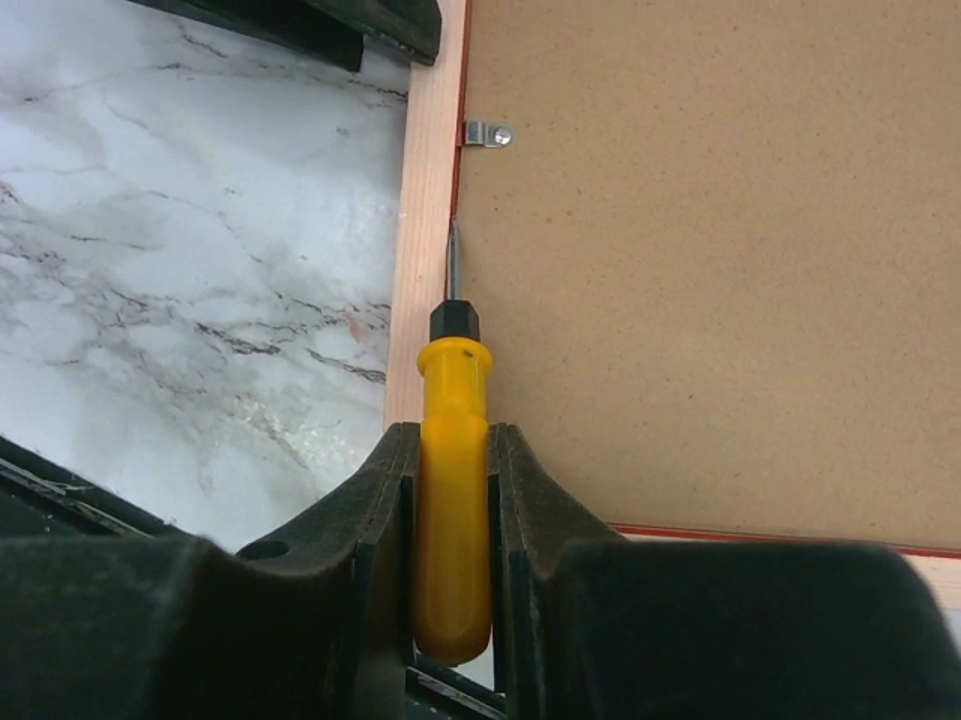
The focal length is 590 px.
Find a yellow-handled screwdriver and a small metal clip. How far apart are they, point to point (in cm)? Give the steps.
Yellow-handled screwdriver: at (452, 554), depth ≈ 10.8 cm
Small metal clip: at (478, 134), depth ≈ 19.2 cm
Difference in the image plane ≈ 11.0 cm
Depth difference = 19.2 − 10.8 = 8.4 cm
Distance = √(difference in the image plane² + depth difference²) = √(11.0² + 8.4²) = 13.8 cm
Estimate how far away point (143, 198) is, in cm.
20.6
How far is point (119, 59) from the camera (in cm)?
20.7
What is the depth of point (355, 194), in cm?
20.3
